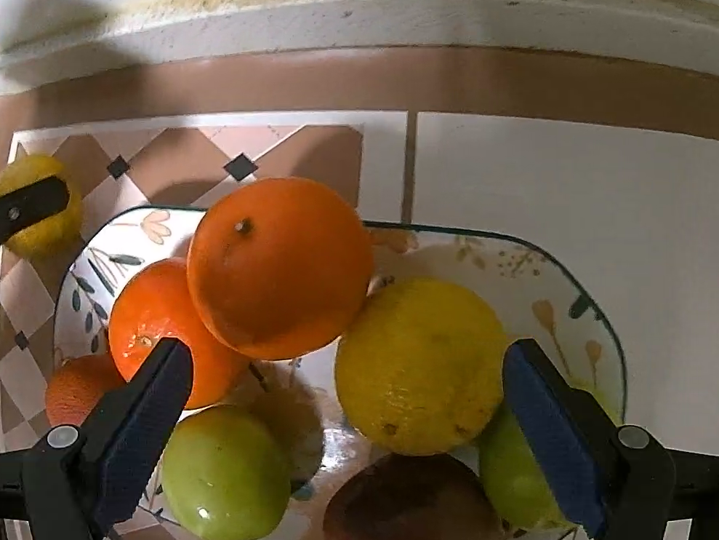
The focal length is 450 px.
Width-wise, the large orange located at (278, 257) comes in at 6.0 cm.
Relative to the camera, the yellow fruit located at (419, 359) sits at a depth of 12.8 cm.
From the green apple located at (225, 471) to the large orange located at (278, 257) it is 9.1 cm.
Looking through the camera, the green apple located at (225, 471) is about 14.9 cm away.
